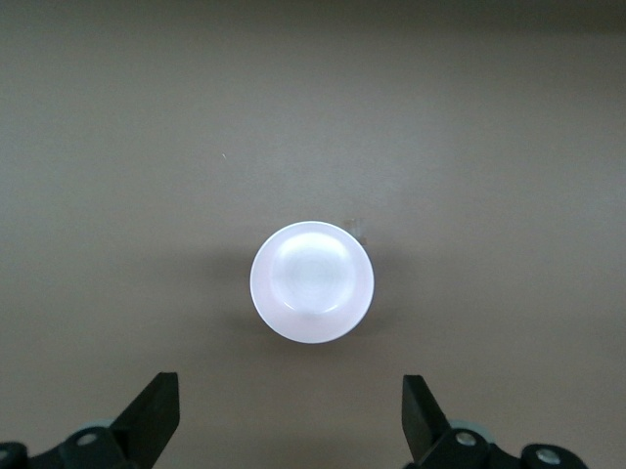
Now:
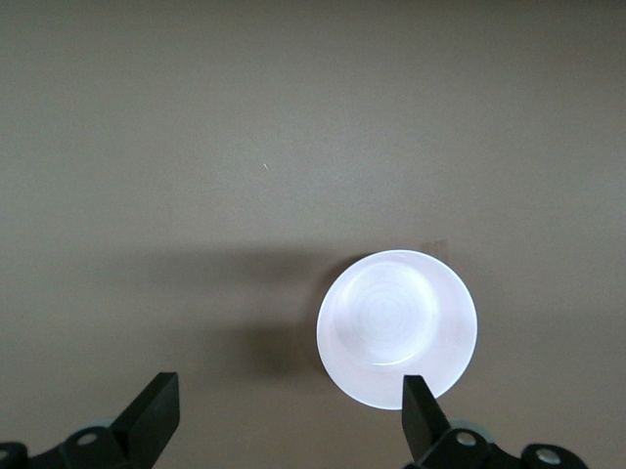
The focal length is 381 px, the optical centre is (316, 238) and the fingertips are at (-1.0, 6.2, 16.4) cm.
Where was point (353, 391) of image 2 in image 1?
[290, 334]
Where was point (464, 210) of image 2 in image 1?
[378, 195]
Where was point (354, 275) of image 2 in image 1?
[286, 241]
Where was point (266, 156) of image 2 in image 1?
[225, 148]
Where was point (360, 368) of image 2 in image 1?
[293, 315]
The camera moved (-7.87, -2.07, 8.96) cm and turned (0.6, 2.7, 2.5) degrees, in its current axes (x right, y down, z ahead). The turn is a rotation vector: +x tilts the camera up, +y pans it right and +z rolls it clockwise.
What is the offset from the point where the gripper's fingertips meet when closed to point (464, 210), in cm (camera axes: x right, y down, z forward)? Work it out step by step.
In image 1: (378, 195)
Lens distortion: small
With the camera's turn undone = (378, 195) rotated by (-0.6, -2.7, -2.5) degrees = (358, 197)
Disparity in x = 358 − 464 = -106 px
Pixels from centre = 358 − 316 = 42 px
Depth = (focal length × move right − pixels from centre × move ahead) ÷ disparity = (381 × (-7.87) − 42 × 8.96) ÷ (-106) = (-2998.47 − 376.32) ÷ (-106) = -3374.79 ÷ (-106) = 31.8 cm
Right of the camera = (x − centre x) × depth ÷ focal length = (464 − 316) × 31.8 ÷ 381 = 12.4 cm
Down from the camera = (y − centre y) × depth ÷ focal length = (210 − 238) × 31.8 ÷ 381 = -2.3 cm
Offset = (right, down, depth) − fingertips = (12.4, -2.3, 31.8) − (-1.0, 6.2, 16.4) = (13.4, -8.5, 15.4) cm
Is that point where the fingertips would close? no
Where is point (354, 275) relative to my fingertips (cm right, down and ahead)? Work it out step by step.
In image 1: (286, 241)
Lens distortion: small
With the camera's turn undone = (286, 241) rotated by (-0.6, -2.7, -2.5) degrees = (268, 247)
Disparity in x = 268 − 354 = -86 px
Pixels from centre = 268 − 316 = -48 px
Depth = (focal length × move right − pixels from centre × move ahead) ÷ disparity = (381 × (-7.87) − (-48) × 8.96) ÷ (-86) = (-2998.47 − (-430.08)) ÷ (-86) = -2568.39 ÷ (-86) = 29.9 cm
Right of the camera = (x − centre x) × depth ÷ focal length = (354 − 316) × 29.9 ÷ 381 = 3.0 cm
Down from the camera = (y − centre y) × depth ÷ focal length = (275 − 238) × 29.9 ÷ 381 = 2.9 cm
Offset = (right, down, depth) − fingertips = (3.0, 2.9, 29.9) − (-1.0, 6.2, 16.4) = (4.0, -3.3, 13.5) cm
Is that point where the fingertips would close? no
